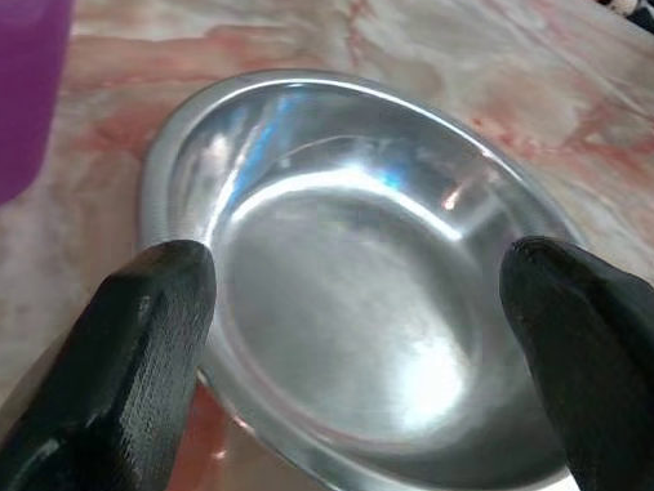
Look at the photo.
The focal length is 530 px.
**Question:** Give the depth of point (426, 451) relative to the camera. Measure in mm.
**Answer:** I'd estimate 165 millimetres.

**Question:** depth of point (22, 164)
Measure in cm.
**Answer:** Approximately 16.1 centimetres.

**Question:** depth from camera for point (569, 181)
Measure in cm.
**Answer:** Roughly 34.2 centimetres.

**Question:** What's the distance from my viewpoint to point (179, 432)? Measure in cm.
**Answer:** It's roughly 8.4 centimetres from the lens.

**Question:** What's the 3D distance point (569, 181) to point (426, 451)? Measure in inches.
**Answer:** Approximately 9.6 inches.

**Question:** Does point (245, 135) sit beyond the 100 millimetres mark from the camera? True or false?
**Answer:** True

